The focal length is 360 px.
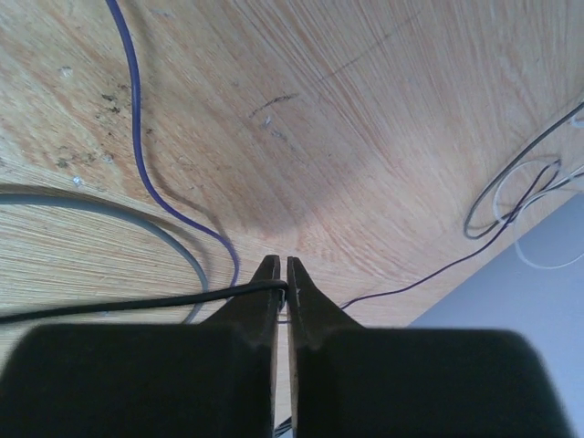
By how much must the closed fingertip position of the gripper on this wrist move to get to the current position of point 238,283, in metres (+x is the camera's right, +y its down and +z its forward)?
(-0.021, 0.012, 0.026)

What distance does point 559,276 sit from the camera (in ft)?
1.457

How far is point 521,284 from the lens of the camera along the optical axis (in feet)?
1.526

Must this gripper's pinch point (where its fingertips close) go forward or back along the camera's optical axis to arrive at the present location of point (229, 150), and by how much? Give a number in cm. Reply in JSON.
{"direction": "back", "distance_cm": 3.6}

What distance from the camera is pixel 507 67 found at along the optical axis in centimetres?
15.4

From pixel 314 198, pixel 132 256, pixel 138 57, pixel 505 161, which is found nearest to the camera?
pixel 138 57

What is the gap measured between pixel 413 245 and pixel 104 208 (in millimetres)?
209

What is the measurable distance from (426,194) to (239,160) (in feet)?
0.428

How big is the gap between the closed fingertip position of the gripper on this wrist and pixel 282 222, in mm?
19

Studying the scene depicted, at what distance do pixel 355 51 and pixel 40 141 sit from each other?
0.291ft

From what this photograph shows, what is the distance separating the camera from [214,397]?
38 millimetres

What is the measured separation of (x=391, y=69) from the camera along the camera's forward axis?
121 millimetres

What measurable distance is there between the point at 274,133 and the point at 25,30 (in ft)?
0.220

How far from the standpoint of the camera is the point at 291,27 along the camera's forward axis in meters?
0.093

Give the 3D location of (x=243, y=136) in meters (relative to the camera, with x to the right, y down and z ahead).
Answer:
(-0.016, -0.026, 0.112)

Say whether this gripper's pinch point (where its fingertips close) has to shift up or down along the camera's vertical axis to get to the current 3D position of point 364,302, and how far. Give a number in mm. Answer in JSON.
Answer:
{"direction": "down", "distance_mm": 50}

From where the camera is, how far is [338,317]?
0.085 metres

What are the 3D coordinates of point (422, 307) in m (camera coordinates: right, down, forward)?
(0.151, 0.101, 0.421)

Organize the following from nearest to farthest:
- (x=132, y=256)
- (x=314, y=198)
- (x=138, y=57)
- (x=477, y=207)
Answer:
(x=138, y=57) < (x=132, y=256) < (x=314, y=198) < (x=477, y=207)

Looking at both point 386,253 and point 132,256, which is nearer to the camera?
point 132,256

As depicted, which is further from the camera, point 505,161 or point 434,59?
point 505,161

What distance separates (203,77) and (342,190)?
8.6 centimetres

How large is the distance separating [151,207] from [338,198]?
0.083 meters

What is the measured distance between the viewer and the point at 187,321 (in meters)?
0.177

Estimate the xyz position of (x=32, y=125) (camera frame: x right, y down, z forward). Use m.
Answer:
(-0.059, -0.022, 0.080)

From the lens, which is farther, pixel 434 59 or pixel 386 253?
pixel 386 253

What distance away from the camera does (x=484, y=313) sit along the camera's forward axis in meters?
0.481
